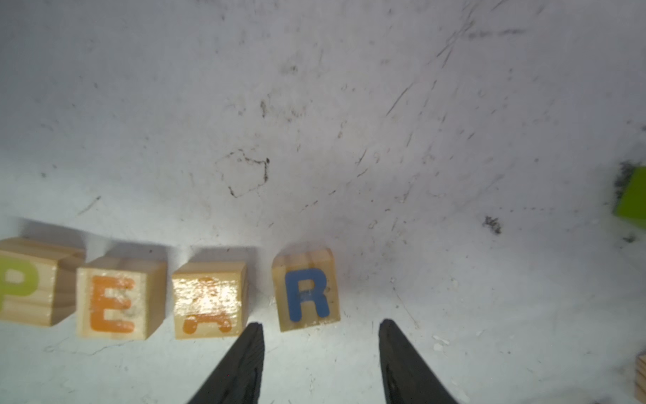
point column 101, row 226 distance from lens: 111 mm.
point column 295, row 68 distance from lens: 115 mm.
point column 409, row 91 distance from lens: 122 mm.
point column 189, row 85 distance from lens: 110 mm.
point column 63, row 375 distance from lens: 116 mm.
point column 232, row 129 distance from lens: 114 mm.
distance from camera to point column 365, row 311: 131 mm.
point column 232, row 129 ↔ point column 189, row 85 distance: 27 mm.
